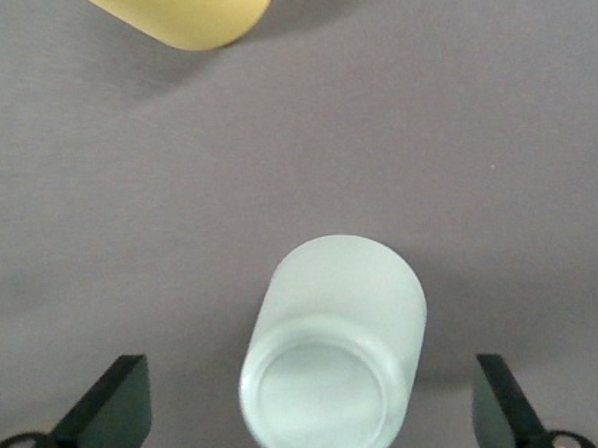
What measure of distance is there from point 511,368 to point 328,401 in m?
0.12

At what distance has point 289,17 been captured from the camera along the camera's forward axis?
0.804 ft

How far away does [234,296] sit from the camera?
0.28 m

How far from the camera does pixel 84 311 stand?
0.29 m

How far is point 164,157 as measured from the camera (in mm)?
268

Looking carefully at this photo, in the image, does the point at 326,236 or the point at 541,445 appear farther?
the point at 326,236

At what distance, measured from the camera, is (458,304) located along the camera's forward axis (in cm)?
26.0

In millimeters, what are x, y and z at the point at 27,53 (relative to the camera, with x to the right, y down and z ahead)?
(-130, -82, 268)

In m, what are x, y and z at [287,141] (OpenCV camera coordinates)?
(-0.005, -0.038, 0.257)

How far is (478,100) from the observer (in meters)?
0.24

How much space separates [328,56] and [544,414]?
0.20 metres

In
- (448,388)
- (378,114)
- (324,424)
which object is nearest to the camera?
(324,424)

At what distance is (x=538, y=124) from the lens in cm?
23.8

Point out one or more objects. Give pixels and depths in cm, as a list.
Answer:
- pale green cup (336, 351): 17.8 cm

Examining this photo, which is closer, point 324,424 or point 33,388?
point 324,424

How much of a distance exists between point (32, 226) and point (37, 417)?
103 mm

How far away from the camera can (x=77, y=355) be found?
296mm

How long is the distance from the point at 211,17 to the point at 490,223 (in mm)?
151
